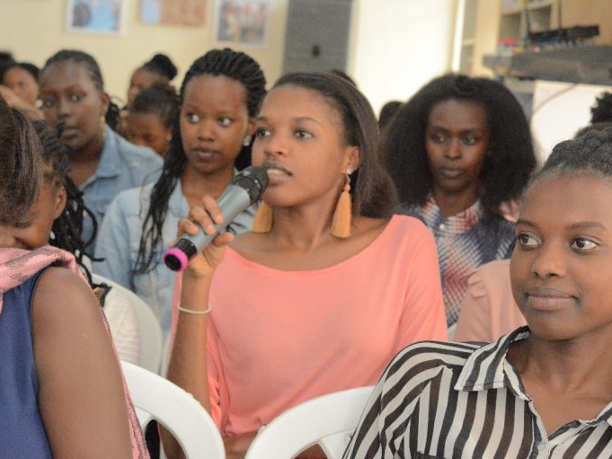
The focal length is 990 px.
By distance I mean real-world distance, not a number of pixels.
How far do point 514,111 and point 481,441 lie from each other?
5.91 feet

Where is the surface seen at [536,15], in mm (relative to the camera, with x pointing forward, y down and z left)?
(6347, -1369, -1479)

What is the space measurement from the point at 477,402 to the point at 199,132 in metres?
1.71

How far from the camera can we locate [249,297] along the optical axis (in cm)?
213

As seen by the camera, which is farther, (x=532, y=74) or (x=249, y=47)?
(x=249, y=47)

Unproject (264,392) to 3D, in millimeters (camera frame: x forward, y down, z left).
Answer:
(2072, 340, 86)

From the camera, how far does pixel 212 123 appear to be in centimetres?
295

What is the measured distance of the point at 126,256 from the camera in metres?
2.93

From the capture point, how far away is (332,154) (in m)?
2.20

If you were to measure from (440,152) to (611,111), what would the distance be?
55 centimetres

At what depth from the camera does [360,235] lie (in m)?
2.25

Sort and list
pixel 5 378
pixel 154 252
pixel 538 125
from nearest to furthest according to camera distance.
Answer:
pixel 5 378, pixel 154 252, pixel 538 125

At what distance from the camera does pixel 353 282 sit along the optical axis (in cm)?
214

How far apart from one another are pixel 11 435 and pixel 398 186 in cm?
196

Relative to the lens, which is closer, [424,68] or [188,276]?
[188,276]

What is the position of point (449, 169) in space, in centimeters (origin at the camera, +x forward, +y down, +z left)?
(294, -18, -43)

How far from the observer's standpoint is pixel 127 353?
86.5 inches

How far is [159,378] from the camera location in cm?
174

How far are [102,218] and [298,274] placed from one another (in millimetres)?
1518

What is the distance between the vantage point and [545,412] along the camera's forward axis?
1.39m

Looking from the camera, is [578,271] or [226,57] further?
[226,57]

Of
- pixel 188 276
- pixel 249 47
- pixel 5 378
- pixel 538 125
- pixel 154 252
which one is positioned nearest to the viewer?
pixel 5 378

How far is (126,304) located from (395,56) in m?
7.71
